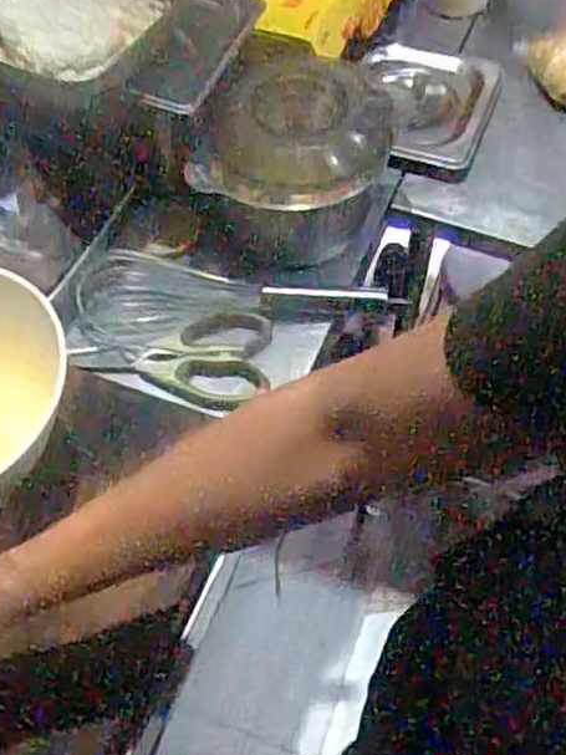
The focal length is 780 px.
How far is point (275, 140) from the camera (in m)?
0.653
